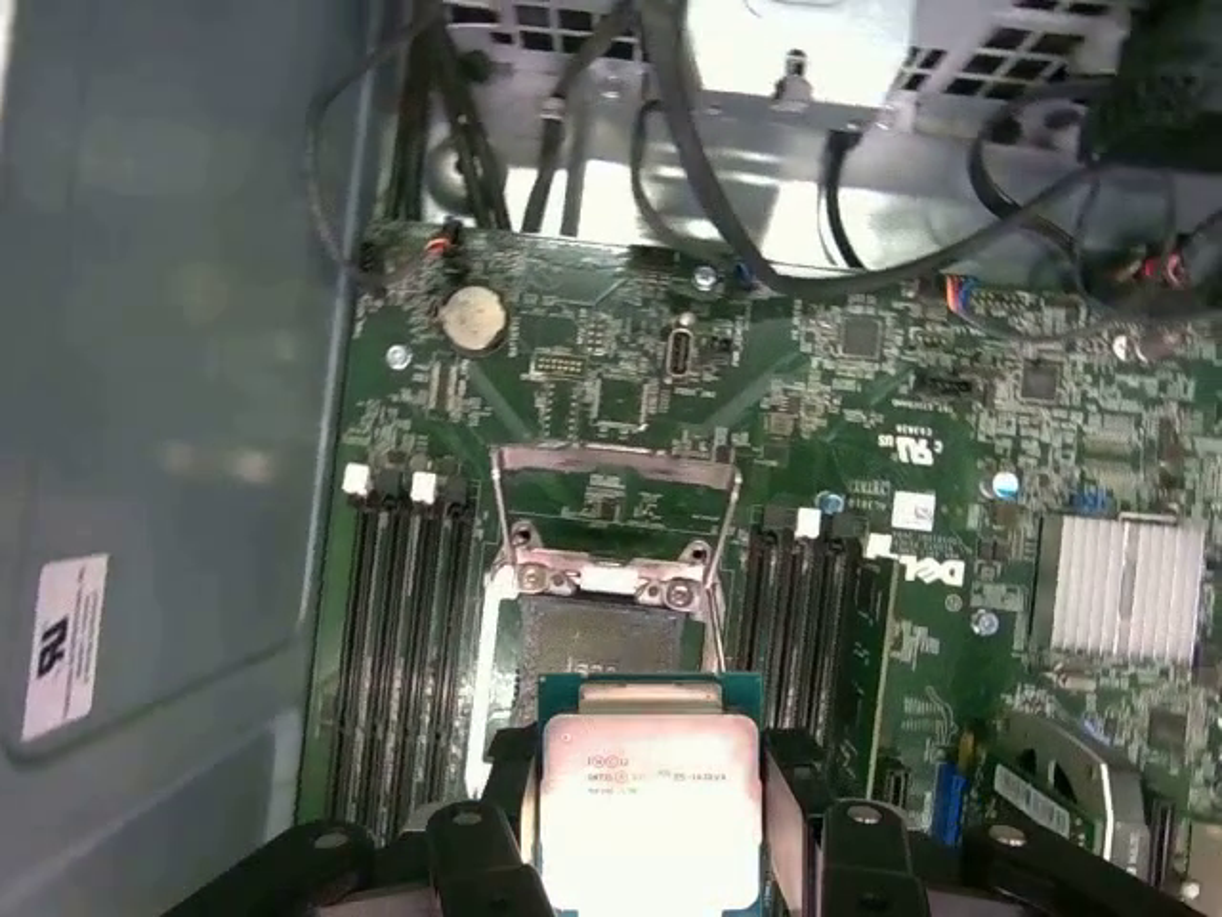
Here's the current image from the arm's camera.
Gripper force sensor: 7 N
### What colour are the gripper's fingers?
Black

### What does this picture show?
A gripper holds a processor in front of an open CPU socket on a green Dell circuit board inside a computer case.

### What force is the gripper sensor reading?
7 N

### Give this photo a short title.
Installing a computer processor

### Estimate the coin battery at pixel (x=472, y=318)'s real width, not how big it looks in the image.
2.1 cm

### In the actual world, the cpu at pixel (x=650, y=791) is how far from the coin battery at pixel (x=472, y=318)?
15.4 cm

